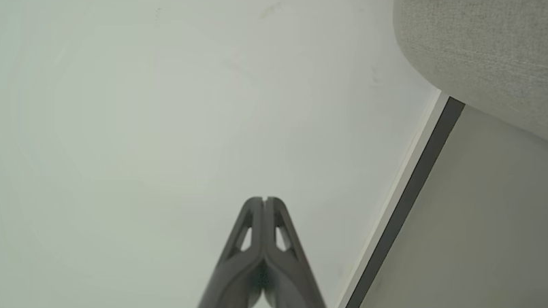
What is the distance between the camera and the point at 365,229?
80.7 cm

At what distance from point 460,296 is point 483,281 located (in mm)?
61

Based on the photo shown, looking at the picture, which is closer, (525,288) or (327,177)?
(525,288)

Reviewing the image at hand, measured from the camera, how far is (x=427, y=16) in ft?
1.023

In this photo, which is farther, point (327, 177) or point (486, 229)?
point (327, 177)

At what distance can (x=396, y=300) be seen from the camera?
2.520ft

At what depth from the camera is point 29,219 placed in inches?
26.72

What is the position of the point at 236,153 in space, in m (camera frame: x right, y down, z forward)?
(-0.078, -0.001, 0.686)

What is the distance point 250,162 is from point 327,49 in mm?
262

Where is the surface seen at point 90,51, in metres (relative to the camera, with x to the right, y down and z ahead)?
(-0.313, -0.175, 0.577)

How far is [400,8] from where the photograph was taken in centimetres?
36.8

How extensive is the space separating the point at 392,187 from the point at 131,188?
0.577m

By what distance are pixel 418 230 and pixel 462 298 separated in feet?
0.618

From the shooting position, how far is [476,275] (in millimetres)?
579

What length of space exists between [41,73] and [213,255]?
50.5 centimetres

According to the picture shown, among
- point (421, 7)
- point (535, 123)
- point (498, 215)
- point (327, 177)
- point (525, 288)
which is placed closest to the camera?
point (535, 123)

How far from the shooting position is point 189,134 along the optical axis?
65.8cm

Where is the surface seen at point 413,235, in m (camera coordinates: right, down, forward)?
(0.325, 0.190, 0.766)

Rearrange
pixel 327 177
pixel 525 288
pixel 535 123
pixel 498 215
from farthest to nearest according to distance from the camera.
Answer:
pixel 327 177 > pixel 498 215 > pixel 525 288 > pixel 535 123

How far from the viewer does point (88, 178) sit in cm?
66.3

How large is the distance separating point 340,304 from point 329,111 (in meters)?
0.548

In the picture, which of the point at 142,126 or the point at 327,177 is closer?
the point at 142,126

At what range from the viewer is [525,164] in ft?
1.780
